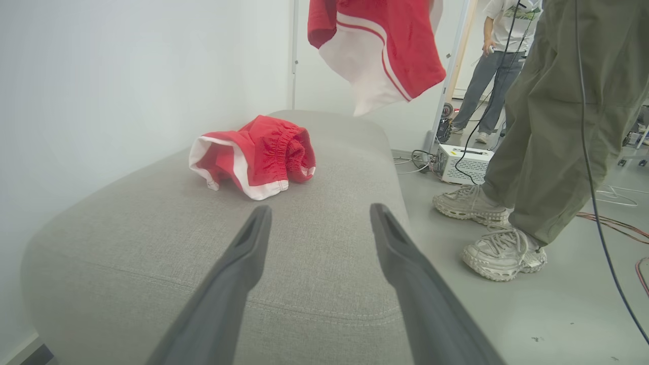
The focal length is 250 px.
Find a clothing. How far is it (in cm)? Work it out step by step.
Pixel: (260, 156)
Endpoints: (203, 177), (310, 141)
Size in the image = √((310 - 203)² + (177 - 141)²) = 113 px
Real size ≈ 17.5 cm
Distance = focal length × real size / size in the image = 250 × 17.5 / 113 = 38.7 cm
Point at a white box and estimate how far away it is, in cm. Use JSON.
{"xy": [476, 158], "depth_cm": 125.9}
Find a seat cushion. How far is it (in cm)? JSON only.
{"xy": [122, 255], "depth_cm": 27.9}
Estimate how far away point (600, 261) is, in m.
0.832
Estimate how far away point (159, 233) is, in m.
0.304
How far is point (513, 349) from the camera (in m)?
0.566
